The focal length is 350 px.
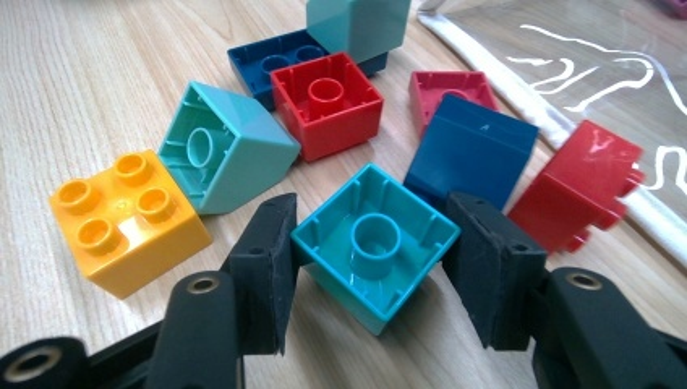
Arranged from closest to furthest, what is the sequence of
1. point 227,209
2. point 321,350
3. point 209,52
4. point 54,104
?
point 321,350
point 227,209
point 54,104
point 209,52

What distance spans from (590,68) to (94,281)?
0.742 feet

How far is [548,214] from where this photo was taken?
0.350 ft

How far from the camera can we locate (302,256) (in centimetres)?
8.3

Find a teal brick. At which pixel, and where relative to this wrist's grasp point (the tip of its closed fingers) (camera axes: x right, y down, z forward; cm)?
(373, 243), offset (-0.1, 0.6, -1.9)

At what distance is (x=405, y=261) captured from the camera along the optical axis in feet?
0.298

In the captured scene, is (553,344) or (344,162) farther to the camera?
(344,162)

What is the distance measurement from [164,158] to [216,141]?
0.025 m

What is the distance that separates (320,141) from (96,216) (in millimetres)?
72

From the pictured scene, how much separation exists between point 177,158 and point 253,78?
49 mm

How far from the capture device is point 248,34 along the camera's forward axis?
0.182 metres

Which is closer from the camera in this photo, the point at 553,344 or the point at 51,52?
the point at 553,344

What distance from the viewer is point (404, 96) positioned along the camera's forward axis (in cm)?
16.1

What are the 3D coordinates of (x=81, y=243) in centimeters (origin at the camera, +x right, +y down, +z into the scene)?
(-6.7, 1.3, 9.0)

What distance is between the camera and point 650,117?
16.0 cm

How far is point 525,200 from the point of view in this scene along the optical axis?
0.109 meters

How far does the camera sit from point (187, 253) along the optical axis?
11.2cm

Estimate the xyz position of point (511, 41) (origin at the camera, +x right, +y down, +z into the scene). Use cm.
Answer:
(9.0, -8.2, 18.8)
